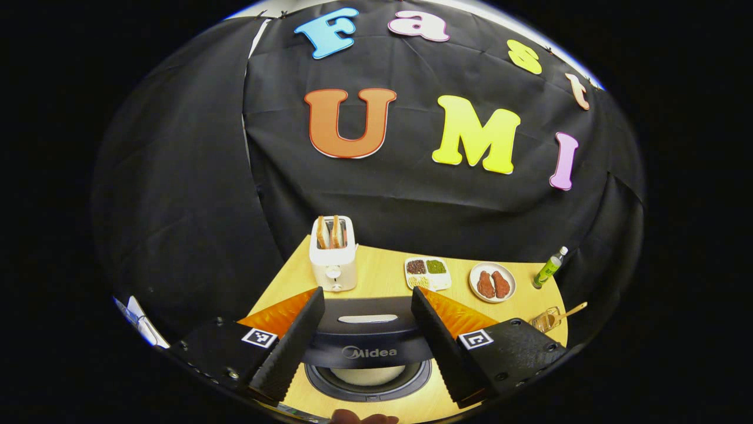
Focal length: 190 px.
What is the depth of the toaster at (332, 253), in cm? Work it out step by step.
Physical span ≈ 10.7 cm
Edge pixels: (309, 253), (355, 253)
Span in pixels = 355 − 309 = 46 px
Distance = focal length × physical span ÷ span in pixels = 190 × 10.7 ÷ 46 = 44.2 cm
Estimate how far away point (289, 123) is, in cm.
57.9
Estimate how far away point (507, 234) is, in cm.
68.0
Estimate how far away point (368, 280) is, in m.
0.538
